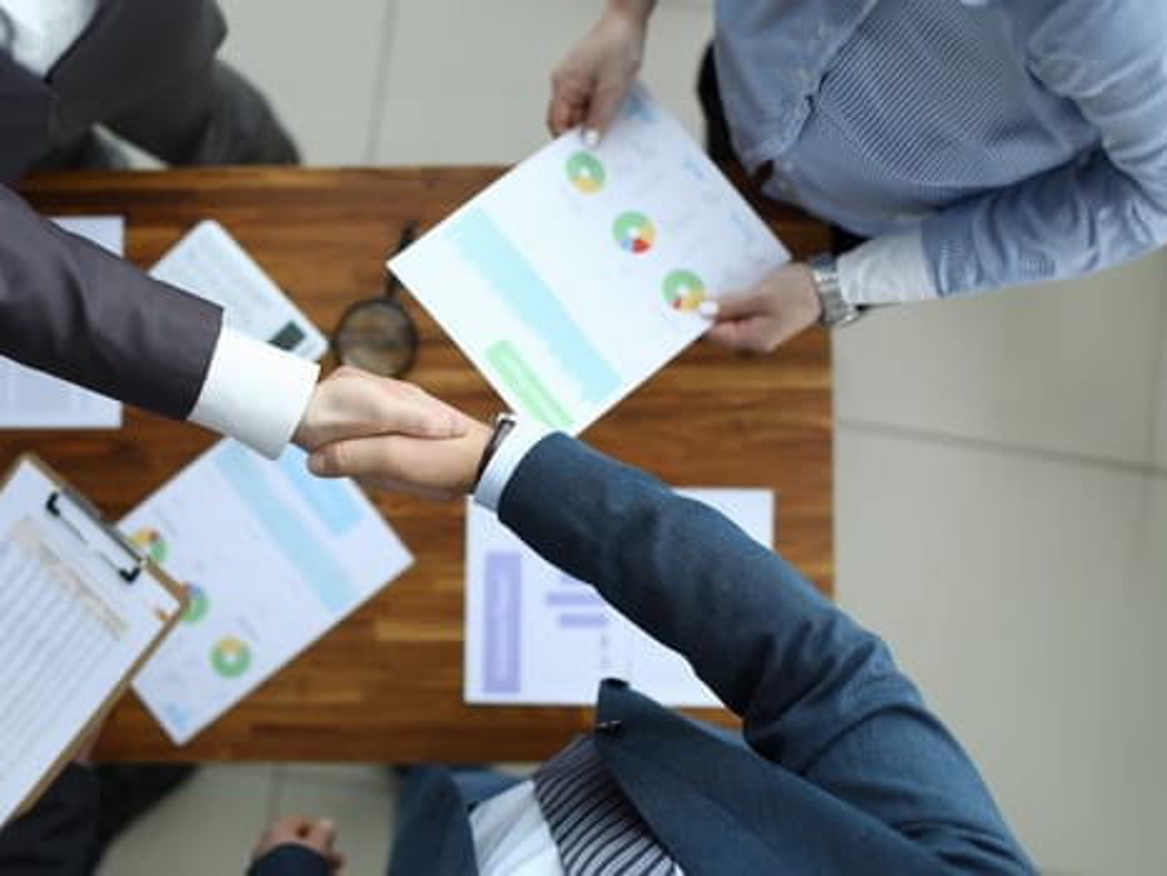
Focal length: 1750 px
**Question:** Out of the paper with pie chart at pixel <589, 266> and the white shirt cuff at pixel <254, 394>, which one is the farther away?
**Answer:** the paper with pie chart

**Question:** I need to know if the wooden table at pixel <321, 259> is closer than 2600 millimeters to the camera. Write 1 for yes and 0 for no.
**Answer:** 1

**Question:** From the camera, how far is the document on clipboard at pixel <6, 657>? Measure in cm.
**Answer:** approximately 158 centimeters

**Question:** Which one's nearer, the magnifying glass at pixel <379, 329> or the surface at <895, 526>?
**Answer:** the magnifying glass at pixel <379, 329>

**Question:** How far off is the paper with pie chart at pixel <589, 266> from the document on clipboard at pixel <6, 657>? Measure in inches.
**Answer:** approximately 25 inches

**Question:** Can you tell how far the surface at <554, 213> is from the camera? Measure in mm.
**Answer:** approximately 1589 millimeters

